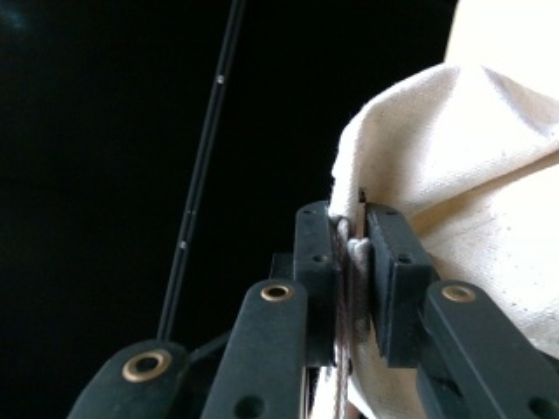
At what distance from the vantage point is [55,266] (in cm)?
124.1

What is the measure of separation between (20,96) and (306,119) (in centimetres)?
86.9

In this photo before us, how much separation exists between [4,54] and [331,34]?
1002 millimetres

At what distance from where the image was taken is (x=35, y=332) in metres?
1.25

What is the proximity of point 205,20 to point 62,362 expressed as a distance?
1.19 m

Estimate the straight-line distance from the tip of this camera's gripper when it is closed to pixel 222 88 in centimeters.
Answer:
123.0

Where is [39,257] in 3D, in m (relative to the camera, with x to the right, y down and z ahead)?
(-0.733, 0.147, 1.231)

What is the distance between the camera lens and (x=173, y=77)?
1.24 m

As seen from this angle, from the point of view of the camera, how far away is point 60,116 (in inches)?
46.98

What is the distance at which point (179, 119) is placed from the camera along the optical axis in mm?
1251

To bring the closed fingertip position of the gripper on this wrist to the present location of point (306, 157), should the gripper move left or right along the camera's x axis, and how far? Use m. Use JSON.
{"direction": "right", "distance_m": 0.081}

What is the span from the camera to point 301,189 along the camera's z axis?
1372 millimetres

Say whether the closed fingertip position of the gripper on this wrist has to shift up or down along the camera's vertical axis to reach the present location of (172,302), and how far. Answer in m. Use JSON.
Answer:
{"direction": "down", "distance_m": 0.306}

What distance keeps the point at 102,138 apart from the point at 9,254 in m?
0.44

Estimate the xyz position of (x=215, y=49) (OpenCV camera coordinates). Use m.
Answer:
(-0.203, -0.517, 1.246)

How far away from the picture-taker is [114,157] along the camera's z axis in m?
1.23

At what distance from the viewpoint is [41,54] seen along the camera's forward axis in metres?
1.17

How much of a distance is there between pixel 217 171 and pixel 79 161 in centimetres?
41.3

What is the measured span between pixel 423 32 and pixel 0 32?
1385mm

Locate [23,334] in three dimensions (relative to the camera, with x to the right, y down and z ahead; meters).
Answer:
(-0.789, 0.388, 1.247)

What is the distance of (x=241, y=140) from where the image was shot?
51.39 inches

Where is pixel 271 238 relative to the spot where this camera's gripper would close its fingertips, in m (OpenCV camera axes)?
(-0.044, 0.096, 1.255)
